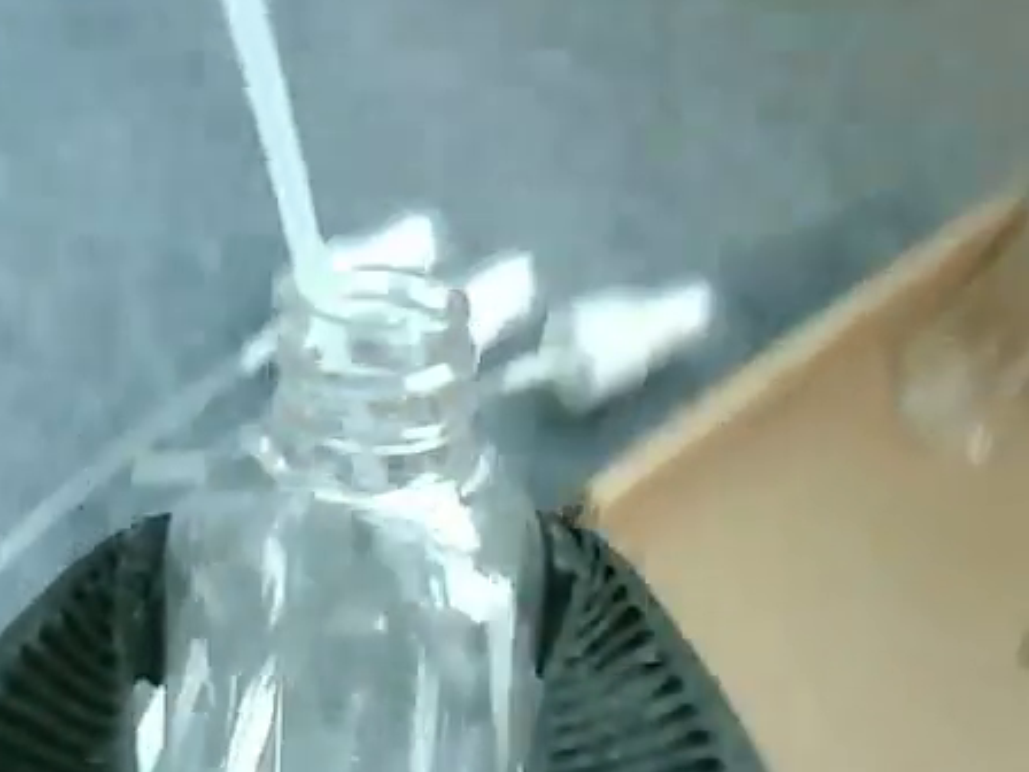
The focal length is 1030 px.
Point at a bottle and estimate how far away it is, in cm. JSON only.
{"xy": [354, 552], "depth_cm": 9.8}
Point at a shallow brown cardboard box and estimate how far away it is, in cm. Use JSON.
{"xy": [880, 591], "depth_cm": 24.3}
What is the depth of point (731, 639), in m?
0.231
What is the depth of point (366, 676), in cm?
10.1
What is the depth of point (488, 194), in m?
0.284
